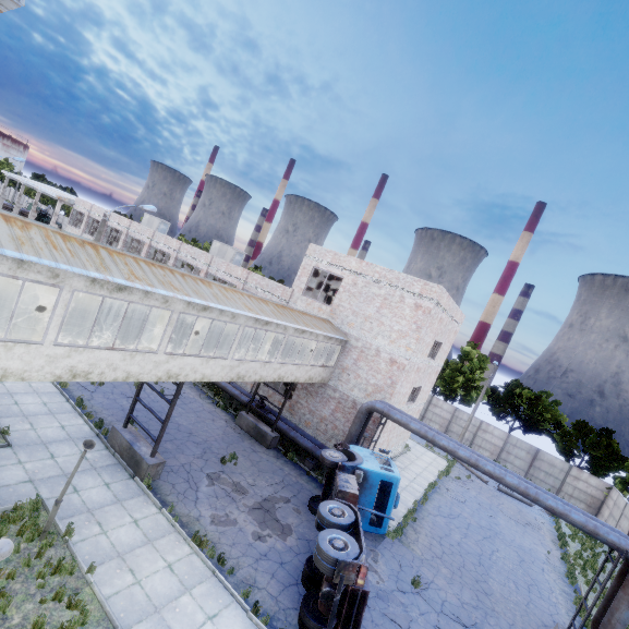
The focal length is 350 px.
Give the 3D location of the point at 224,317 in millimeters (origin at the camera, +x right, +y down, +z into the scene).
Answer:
(-3361, 135, 12829)

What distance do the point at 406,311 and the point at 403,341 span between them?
1797mm

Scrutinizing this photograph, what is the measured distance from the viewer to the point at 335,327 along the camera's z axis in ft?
72.6

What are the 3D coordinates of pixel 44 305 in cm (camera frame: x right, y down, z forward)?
(-880, -27, 1112)

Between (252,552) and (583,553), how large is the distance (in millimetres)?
24146

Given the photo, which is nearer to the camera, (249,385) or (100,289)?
(100,289)

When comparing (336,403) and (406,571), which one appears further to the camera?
(336,403)

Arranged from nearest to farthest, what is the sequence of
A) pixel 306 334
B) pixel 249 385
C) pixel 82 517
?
pixel 82 517
pixel 306 334
pixel 249 385

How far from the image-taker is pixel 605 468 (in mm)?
36479

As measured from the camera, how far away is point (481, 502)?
2584 cm

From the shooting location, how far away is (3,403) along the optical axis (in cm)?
1410

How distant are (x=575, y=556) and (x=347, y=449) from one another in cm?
1879

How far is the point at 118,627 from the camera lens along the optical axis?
312 inches

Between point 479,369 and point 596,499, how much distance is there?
52.3 ft

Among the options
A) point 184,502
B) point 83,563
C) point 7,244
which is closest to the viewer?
point 7,244

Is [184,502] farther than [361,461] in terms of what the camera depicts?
No

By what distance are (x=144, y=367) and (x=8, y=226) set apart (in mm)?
5036

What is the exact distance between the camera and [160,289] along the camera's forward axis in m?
10.3

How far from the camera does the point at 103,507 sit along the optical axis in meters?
11.2

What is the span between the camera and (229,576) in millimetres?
10648

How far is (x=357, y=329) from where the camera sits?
71.9 ft

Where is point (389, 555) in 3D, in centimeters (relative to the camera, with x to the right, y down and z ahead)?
(330, 1063, 1512)

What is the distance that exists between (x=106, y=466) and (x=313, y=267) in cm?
1654
